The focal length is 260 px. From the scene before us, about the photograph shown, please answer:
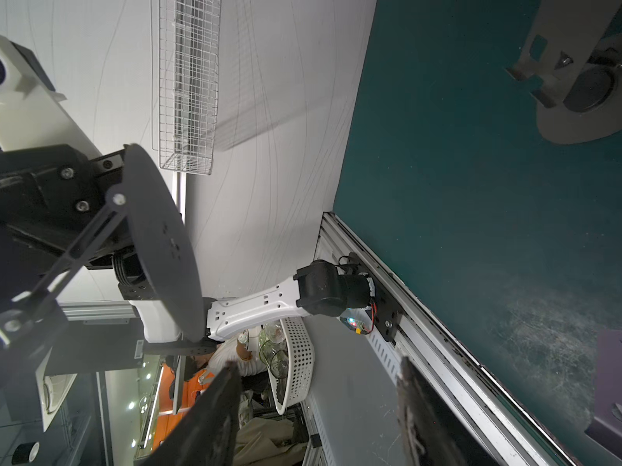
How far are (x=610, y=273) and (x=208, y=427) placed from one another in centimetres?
31.2

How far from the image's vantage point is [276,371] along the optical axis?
0.830m

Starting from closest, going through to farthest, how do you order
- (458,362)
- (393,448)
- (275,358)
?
(393,448)
(458,362)
(275,358)

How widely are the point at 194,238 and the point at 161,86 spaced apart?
33.4 cm

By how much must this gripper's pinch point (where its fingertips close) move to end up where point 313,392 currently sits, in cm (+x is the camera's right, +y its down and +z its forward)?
(0.4, 38.2, 67.9)

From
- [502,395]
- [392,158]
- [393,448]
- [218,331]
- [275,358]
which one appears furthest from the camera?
[275,358]

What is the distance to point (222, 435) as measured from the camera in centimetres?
8.3

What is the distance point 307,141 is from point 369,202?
0.757ft

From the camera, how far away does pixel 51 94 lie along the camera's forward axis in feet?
0.477

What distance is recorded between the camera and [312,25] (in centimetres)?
56.9

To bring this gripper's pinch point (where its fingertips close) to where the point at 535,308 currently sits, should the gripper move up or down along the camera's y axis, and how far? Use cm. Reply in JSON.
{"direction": "down", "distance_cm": 2.3}

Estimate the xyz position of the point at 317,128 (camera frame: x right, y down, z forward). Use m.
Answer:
(0.018, -0.247, 0.659)

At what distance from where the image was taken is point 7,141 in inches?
5.54

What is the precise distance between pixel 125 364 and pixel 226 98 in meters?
0.754

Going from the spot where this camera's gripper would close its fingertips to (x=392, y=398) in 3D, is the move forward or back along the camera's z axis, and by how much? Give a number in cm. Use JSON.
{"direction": "back", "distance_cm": 1.9}

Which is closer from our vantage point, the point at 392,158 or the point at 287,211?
the point at 392,158

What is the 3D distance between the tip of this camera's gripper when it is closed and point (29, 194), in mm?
168

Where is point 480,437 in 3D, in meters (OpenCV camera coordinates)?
(0.198, 0.223, 0.309)

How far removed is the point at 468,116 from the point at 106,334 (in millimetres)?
1000

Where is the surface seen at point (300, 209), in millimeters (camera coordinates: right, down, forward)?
(-27, -65, 744)

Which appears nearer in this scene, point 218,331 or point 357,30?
point 218,331

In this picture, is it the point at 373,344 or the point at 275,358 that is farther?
the point at 275,358

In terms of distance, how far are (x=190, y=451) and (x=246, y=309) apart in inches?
16.24

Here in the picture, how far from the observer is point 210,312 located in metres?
0.474

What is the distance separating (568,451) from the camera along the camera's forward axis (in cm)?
23.7

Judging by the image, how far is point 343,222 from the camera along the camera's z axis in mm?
678

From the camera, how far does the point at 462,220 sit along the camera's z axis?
1.140 feet
